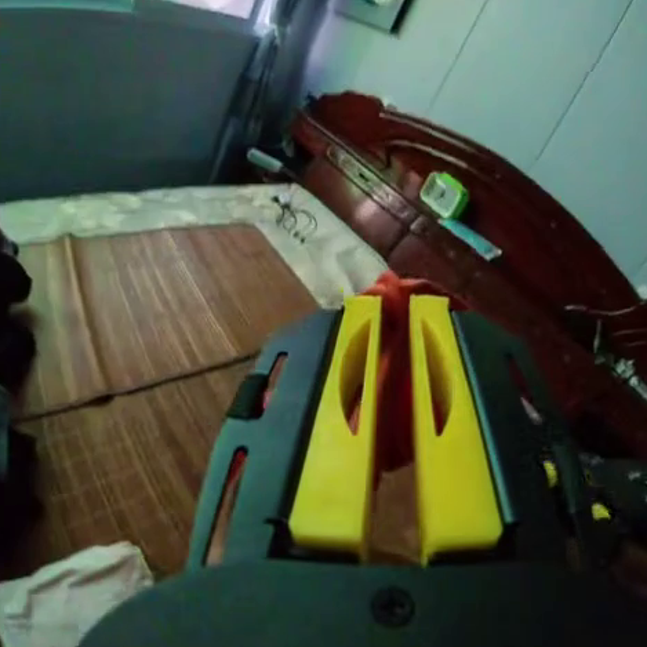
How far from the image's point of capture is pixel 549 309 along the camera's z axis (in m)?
1.68

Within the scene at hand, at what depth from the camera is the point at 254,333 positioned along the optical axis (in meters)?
1.55

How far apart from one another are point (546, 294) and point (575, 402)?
0.57m

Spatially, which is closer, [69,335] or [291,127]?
[69,335]

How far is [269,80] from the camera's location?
279.3 cm

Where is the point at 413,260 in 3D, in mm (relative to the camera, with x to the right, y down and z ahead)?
(492, -353, 2092)

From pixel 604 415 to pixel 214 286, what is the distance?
187.6 centimetres

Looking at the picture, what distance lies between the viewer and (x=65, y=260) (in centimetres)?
143.1

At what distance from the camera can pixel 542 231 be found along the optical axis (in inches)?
67.86

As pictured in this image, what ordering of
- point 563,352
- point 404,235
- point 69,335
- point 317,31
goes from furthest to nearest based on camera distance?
point 317,31
point 404,235
point 563,352
point 69,335

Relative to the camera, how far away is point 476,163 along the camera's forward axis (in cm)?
192.8

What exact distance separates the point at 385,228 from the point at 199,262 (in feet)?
3.53

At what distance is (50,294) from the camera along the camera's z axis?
1288 millimetres

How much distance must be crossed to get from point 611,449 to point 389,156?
2140mm

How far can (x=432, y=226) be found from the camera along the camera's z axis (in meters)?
2.02

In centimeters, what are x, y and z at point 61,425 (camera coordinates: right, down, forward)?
(-77.5, 29.8, 99.5)

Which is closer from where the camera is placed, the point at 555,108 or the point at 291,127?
the point at 555,108

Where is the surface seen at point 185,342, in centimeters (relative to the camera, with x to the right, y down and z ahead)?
(-50.7, 7.2, 139.4)

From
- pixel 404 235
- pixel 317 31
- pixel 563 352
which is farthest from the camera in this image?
pixel 317 31

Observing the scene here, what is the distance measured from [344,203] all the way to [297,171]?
1.769 ft

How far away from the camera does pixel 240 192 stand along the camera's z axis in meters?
2.37

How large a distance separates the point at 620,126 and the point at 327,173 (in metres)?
1.79

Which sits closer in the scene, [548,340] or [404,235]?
[548,340]
